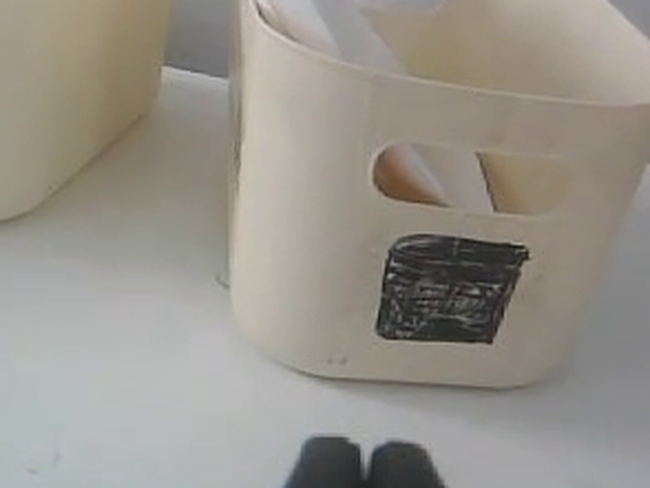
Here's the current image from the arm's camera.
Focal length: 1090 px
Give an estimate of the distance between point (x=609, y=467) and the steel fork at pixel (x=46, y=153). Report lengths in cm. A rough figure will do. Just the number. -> not in view
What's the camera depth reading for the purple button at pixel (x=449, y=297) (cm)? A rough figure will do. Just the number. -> not in view
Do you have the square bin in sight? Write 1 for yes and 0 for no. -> 1
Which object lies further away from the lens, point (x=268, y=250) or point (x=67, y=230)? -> point (x=67, y=230)
